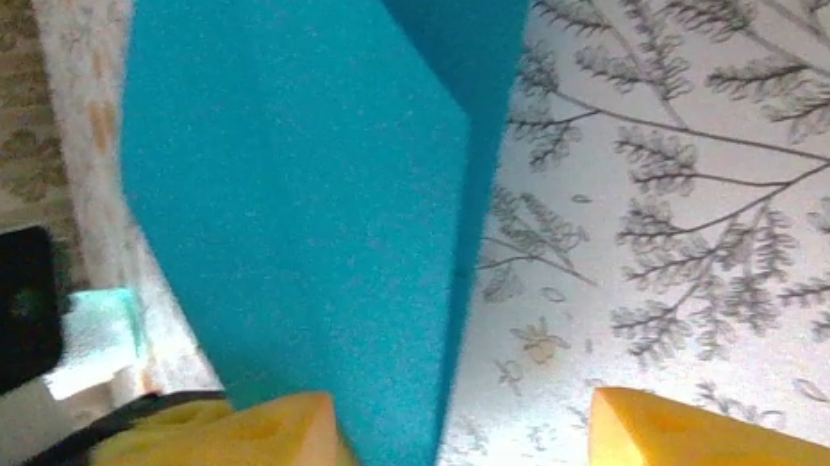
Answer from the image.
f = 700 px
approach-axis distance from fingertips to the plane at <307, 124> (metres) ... 0.06
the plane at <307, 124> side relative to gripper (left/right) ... left
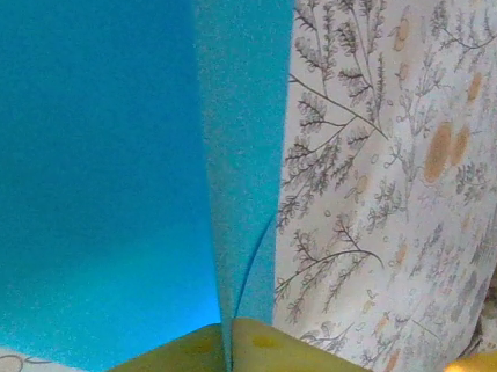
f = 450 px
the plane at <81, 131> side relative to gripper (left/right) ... left
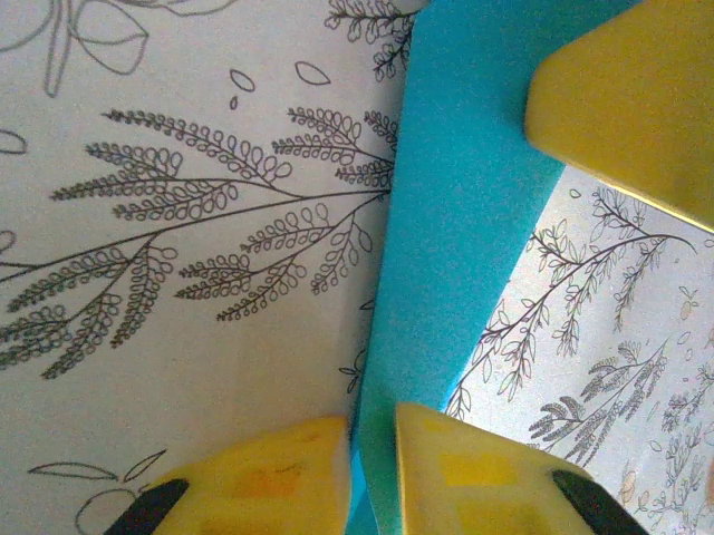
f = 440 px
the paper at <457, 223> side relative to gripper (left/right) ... right
